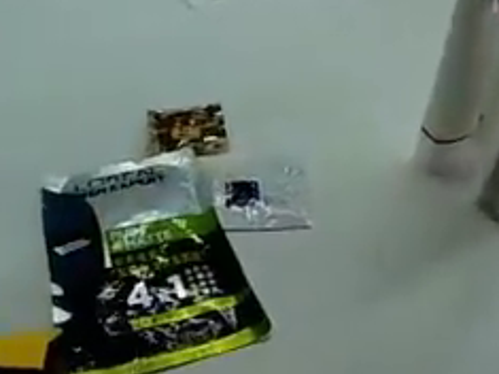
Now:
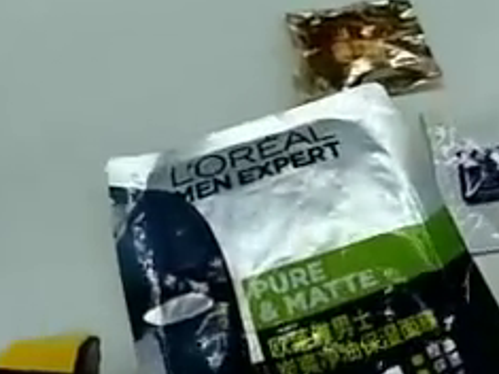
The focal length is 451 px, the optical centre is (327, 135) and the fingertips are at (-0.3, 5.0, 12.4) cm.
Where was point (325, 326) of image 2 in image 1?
[144, 254]
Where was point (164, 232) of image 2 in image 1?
[69, 212]
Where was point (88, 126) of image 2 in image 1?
[17, 159]
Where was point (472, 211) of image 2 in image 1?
[229, 210]
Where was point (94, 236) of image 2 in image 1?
[27, 212]
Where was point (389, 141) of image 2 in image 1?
[190, 176]
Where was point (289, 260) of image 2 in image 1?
[131, 224]
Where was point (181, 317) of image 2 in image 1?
[73, 249]
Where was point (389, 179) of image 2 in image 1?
[187, 193]
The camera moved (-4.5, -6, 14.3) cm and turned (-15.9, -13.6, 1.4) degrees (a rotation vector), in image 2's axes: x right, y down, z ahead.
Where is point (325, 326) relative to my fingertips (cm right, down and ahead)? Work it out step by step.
In image 1: (144, 254)
Lens distortion: significant, but it mostly cancels in the depth
Without the rotation = (144, 254) rotated by (15.9, 13.6, -1.4) degrees = (265, 125)
Parallax in y = 125 − 326 = -201 px
Pixels from centre = 125 − 135 = -10 px
Depth = (focal length × move down − pixels from centre × move ahead) / parallax = (451 × (-6) − (-10) × 14.3) / (-201) = (-2706 − (-143)) / (-201) = -2563 / (-201) = 12.8 cm
Right of the camera ≈ -0.1 cm
Down from the camera ≈ 5.8 cm
Offset = (right, down, depth) − fingertips = (-0.1, 5.8, 12.8) − (-0.3, 5.0, 12.4) = (0.2, 0.8, 0.4) cm
Between the fingers? yes
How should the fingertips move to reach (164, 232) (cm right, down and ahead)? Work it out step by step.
In image 1: (69, 212)
Lens distortion: too large to triangulate
Depth ≈ 15.3 cm
Right of the camera ≈ -5.9 cm
Down from the camera ≈ 3.5 cm
Offset = (right, down, depth) − fingertips = (-5.9, 3.5, 15.3) − (-0.3, 5.0, 12.4) = (-5.6, -1.5, 2.9) cm
Between the fingers? no
